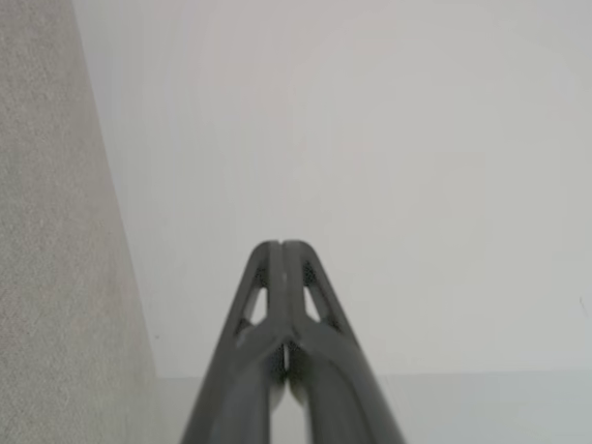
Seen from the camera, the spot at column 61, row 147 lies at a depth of 324mm.
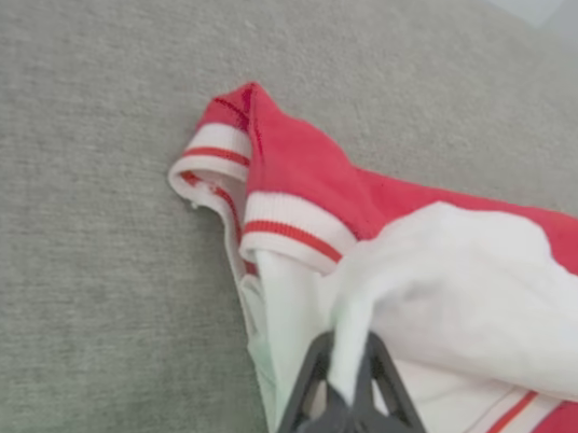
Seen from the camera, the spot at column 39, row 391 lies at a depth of 120mm.
